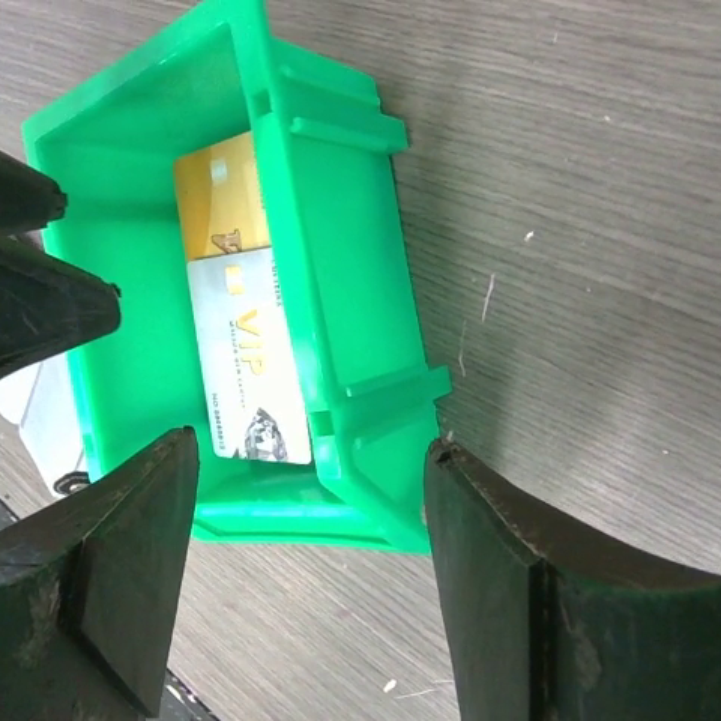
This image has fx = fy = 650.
Lateral shift needed to align the end effector with the green plastic tray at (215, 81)? Answer in centimetres. Answer: Left by 3.1 cm
What is the forward (approach-axis) distance from the jaw tips to the green plastic tray? Answer in centimetres. Answer: 12.7 cm
